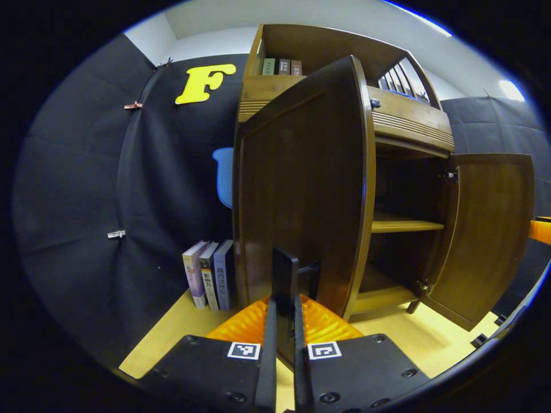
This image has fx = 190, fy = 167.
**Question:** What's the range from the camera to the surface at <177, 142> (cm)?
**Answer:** 71.7 cm

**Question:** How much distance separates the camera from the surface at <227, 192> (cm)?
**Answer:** 78.5 cm

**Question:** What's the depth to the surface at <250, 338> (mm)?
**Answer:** 68 mm

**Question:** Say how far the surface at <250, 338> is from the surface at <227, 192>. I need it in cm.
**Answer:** 75.7 cm

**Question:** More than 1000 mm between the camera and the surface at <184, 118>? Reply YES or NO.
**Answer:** NO

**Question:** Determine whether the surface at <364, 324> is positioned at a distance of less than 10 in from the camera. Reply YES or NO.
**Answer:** NO

